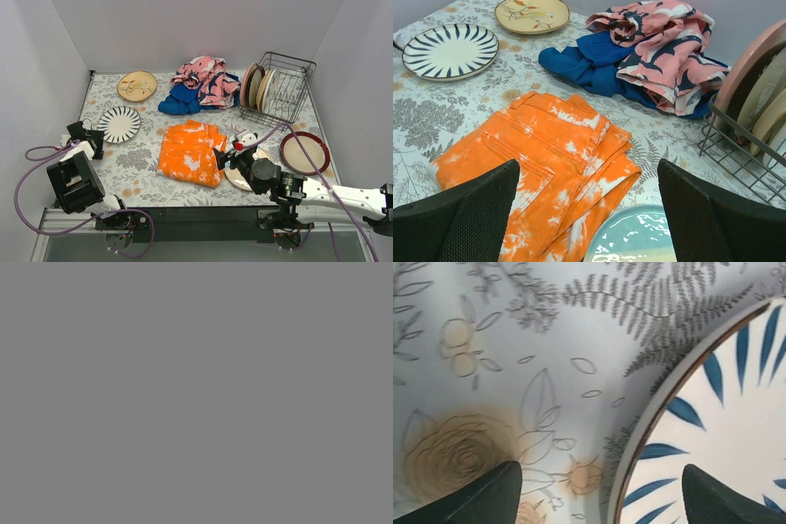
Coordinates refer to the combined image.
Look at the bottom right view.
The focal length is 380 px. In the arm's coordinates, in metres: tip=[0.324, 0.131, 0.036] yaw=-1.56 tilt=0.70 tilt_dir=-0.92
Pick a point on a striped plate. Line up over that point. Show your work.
Striped plate: pixel (753, 434)
Where the gripper would land: (572, 450)
Gap right in the image: about 0.119 m
Gap up in the image: about -0.024 m (measured in the arm's xy plane; from this camera angle, the point appears above the landing spot)
Image right, in the arm's axes = (cos(yaw), sin(yaw)) = (cos(-1.56), sin(-1.56)) = (0.011, -1.000)
Image up, in the arm's axes = (-sin(yaw), cos(yaw)) = (1.000, 0.011)
Move = gap right * image right + gap up * image up = 0.119 * (0.011, -1.000) + (-0.024) * (1.000, 0.011) = (-0.023, -0.119) m
Target = tip + move = (0.324, 0.131) + (-0.023, -0.119) = (0.301, 0.012) m
Length of the move = sqrt((-0.023)^2 + (-0.119)^2) = 0.121 m
Lined up to begin with (within 0.02 m)? 0.121 >= 0.02, so no
